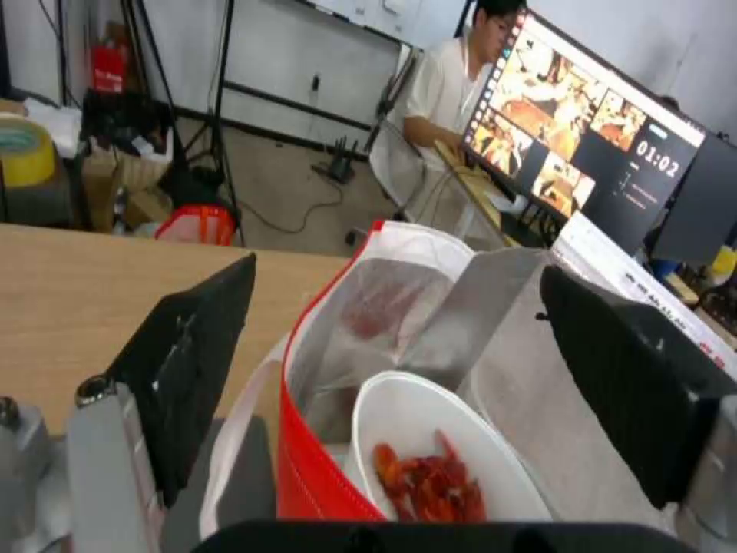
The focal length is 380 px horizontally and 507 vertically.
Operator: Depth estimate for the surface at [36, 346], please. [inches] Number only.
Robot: 16.7
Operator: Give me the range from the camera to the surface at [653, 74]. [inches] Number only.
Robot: 124.6
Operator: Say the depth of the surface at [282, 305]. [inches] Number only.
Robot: 24.5
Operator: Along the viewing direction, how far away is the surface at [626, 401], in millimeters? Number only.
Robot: 90
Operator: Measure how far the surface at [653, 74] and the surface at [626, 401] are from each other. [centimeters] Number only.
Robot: 411.4
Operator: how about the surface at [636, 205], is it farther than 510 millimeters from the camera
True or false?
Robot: True.
